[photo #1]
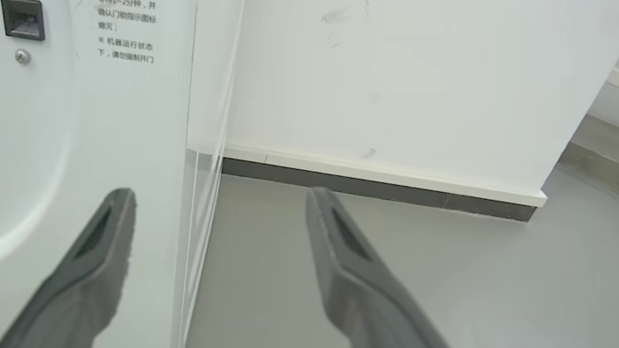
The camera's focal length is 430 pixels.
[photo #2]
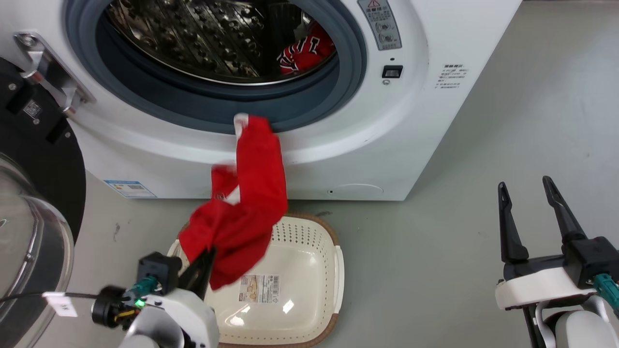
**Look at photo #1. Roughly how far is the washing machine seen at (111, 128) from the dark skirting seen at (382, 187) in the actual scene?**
80.7 cm

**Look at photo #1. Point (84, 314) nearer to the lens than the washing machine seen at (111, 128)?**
yep

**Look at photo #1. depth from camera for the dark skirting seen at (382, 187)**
99.2 cm

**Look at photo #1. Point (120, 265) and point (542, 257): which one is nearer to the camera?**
point (120, 265)

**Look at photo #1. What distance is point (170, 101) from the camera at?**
22.5 cm

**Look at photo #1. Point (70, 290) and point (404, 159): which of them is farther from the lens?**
point (404, 159)

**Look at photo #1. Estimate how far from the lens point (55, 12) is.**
21.1 cm

